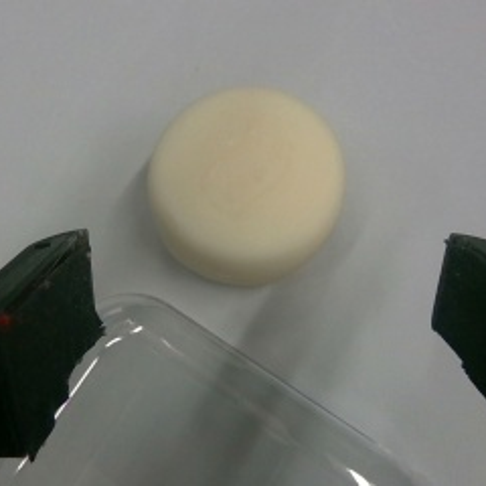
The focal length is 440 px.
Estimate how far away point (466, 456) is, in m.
0.146
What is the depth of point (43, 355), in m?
0.076
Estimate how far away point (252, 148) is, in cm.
14.1
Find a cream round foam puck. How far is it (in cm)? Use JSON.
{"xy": [248, 165], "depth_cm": 14.0}
